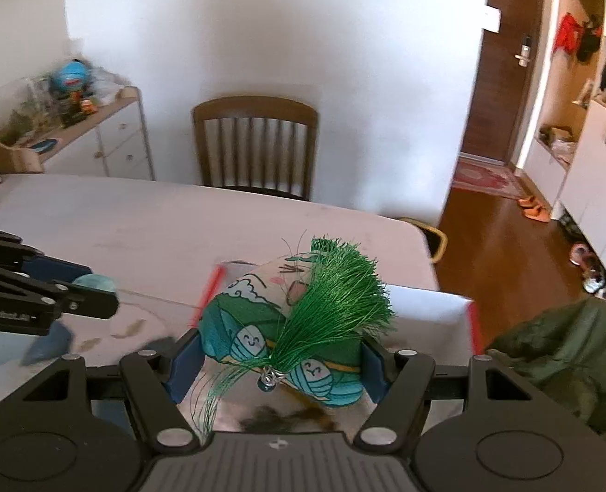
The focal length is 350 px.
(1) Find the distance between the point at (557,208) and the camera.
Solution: roughly 2.025 m
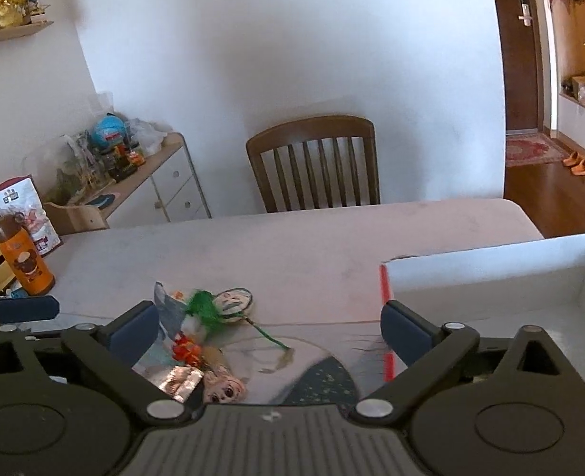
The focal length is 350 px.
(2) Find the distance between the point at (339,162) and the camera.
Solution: roughly 1.235 m
